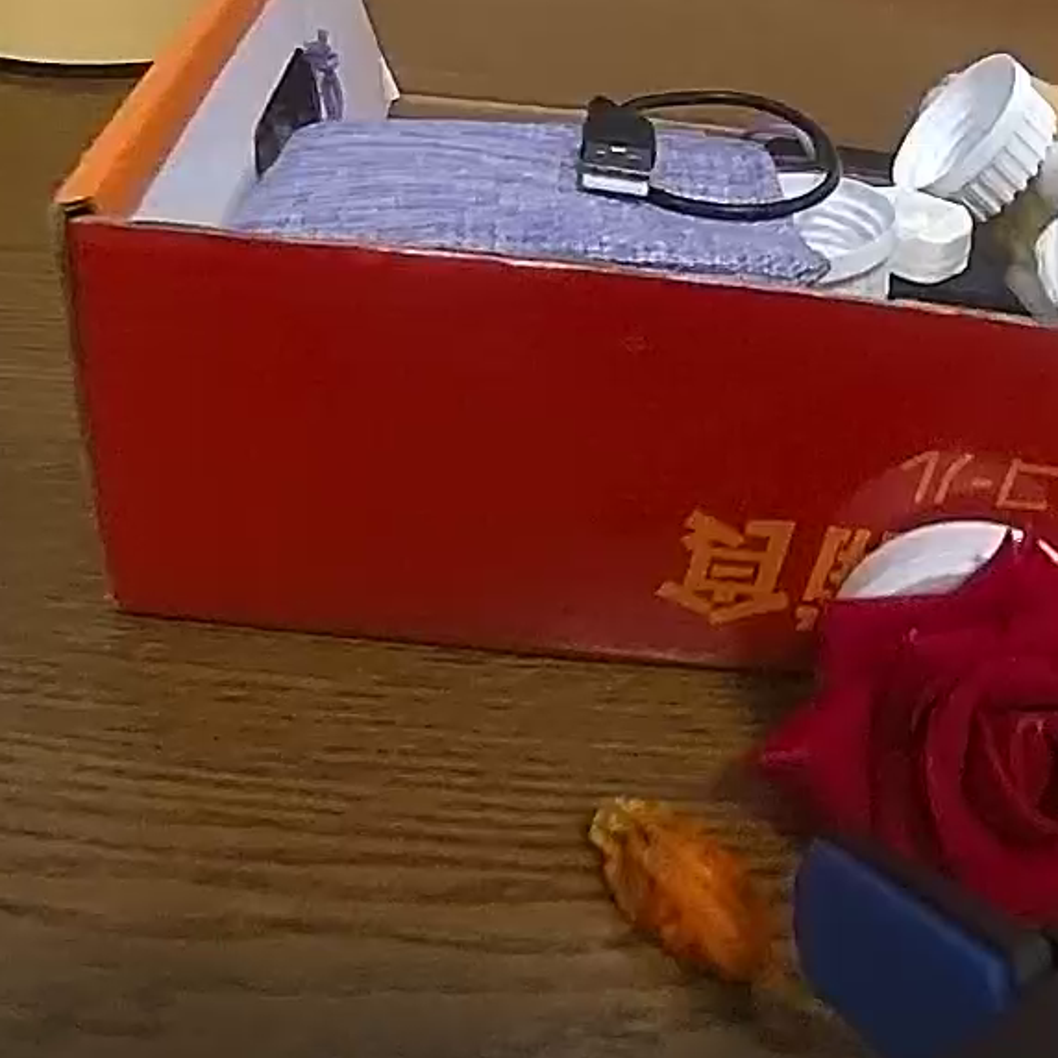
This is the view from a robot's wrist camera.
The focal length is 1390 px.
the on-screen vertical direction for getting the orange bud at (677, 885) to the box at (742, 524) is up
To be in the horizontal centre of the wrist-camera image, the box at (742, 524) would need to be nudged to the left.
